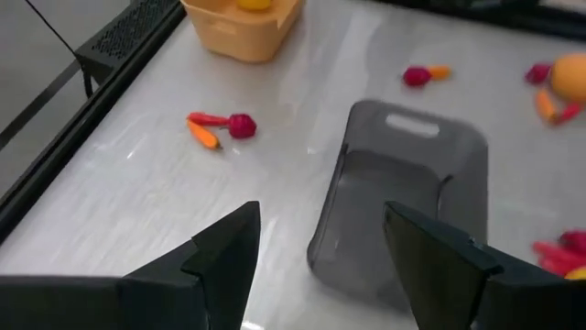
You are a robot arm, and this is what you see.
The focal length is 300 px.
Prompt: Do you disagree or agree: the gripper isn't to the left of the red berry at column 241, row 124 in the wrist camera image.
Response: agree

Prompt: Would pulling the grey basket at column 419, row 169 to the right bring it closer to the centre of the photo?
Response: no

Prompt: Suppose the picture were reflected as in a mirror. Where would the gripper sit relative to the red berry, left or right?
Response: left

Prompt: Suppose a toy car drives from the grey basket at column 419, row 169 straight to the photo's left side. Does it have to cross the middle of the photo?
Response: yes

